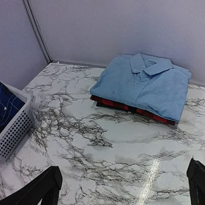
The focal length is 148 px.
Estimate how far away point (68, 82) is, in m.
0.60
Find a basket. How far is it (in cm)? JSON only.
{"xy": [13, 132], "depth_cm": 36.7}
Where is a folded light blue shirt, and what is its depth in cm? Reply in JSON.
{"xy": [143, 85], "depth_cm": 41.2}
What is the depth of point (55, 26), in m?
0.60
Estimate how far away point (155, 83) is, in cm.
40.7
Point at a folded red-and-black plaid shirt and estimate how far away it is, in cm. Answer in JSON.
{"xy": [115, 104], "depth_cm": 42.9}
